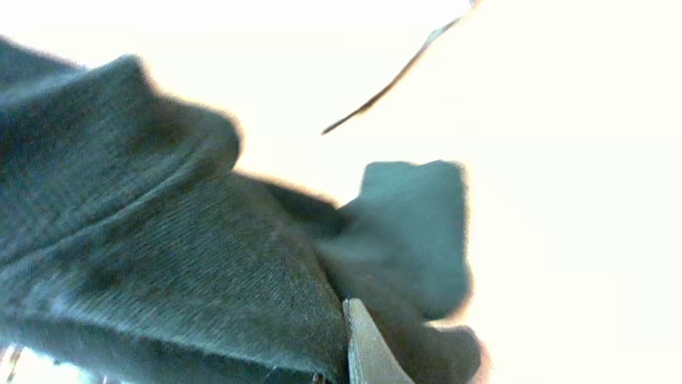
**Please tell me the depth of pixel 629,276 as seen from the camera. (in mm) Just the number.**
278

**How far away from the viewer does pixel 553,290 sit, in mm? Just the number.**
303

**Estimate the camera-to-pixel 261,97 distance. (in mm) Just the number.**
729

